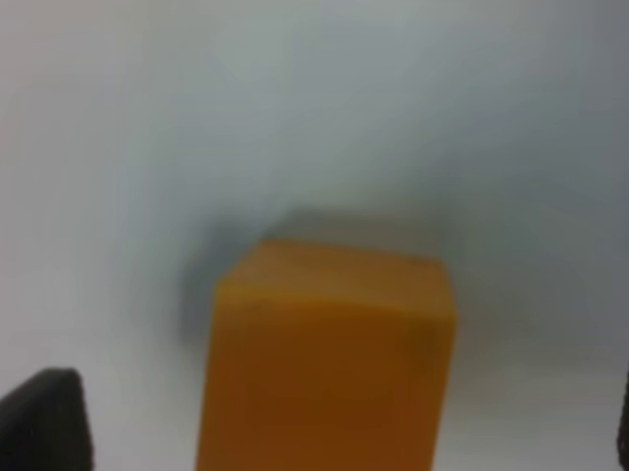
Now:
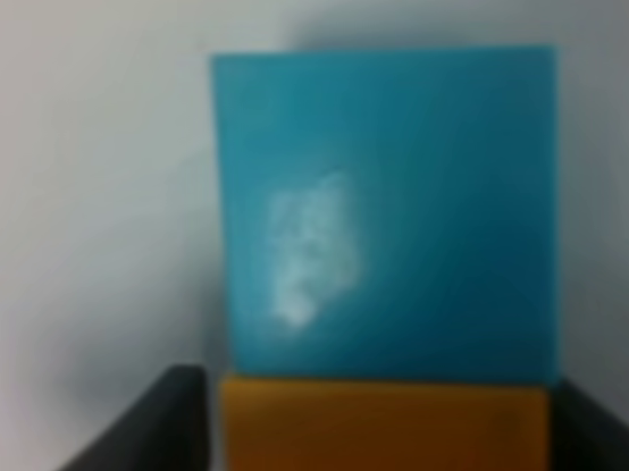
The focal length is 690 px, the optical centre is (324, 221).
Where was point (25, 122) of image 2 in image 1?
out of view
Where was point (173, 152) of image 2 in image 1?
out of view
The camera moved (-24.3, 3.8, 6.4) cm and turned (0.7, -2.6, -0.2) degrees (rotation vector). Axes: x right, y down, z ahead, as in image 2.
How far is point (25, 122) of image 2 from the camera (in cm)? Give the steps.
Same point in image 1: out of view, so can't triangulate
Estimated depth ~ 12.9 cm
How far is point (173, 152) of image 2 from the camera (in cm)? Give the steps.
Same point in image 1: out of view, so can't triangulate
Estimated depth ~ 12.9 cm
